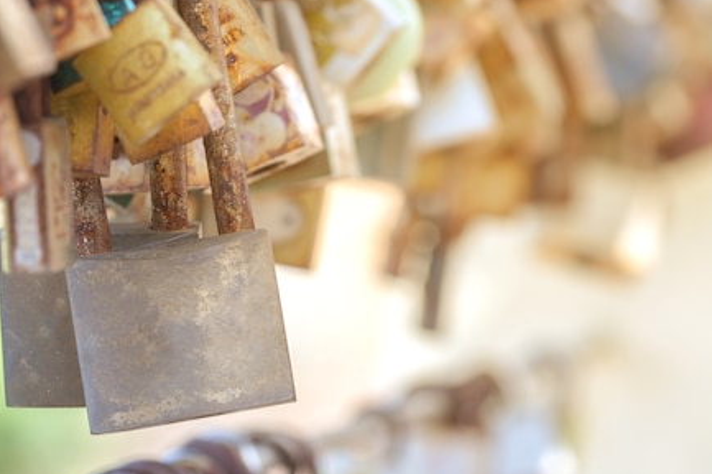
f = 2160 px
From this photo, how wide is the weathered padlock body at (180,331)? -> 1.9 in.
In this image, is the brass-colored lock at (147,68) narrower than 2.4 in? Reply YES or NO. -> YES.
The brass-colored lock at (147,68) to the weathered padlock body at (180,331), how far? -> 2.6 in.
